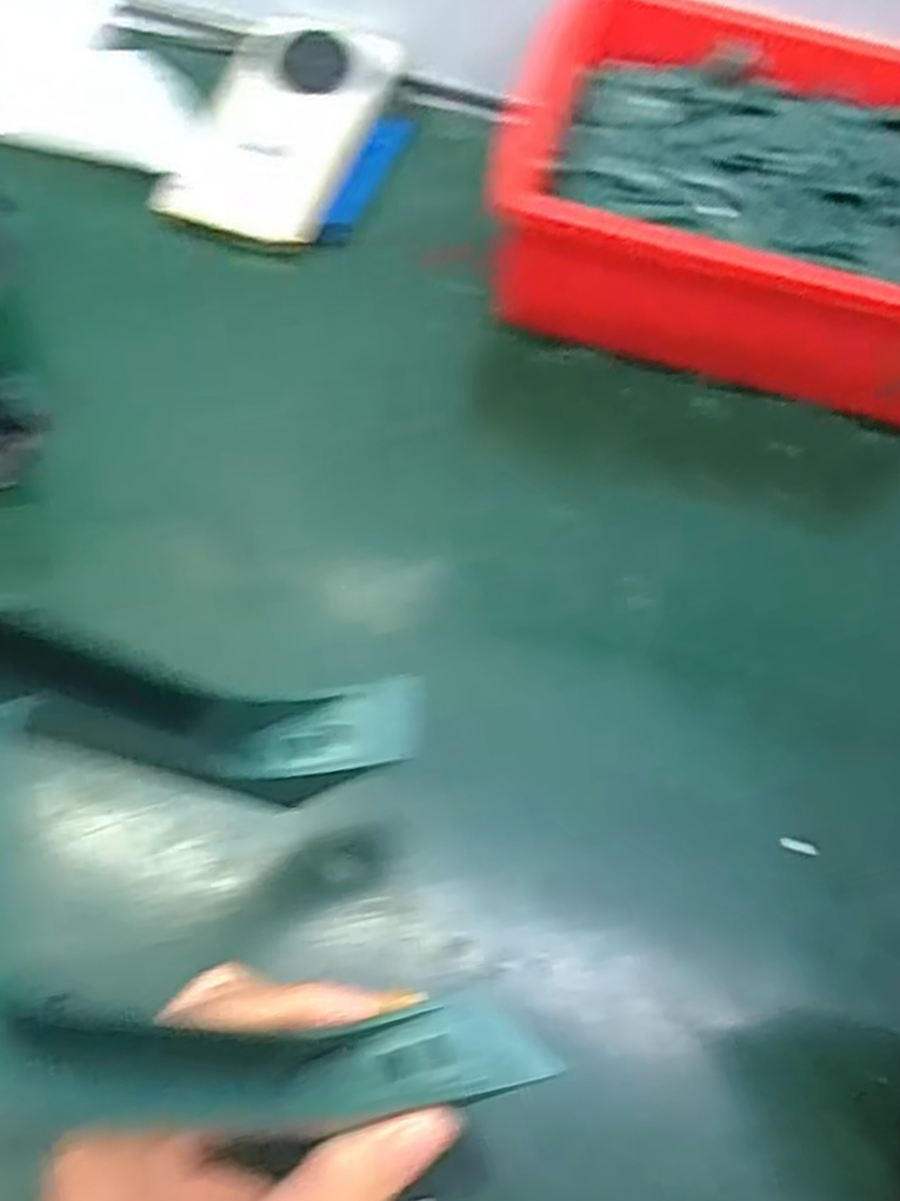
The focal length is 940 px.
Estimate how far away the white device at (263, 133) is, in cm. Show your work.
Endpoints: (335, 25), (224, 236)
True size ~ 12.9 cm
Size in the image = sqrt((335 - 224)**2 + (236 - 25)**2) = 238 px
Distance = focal length * true size / size in the image = 940 * 12.9 / 238 = 50.9 cm
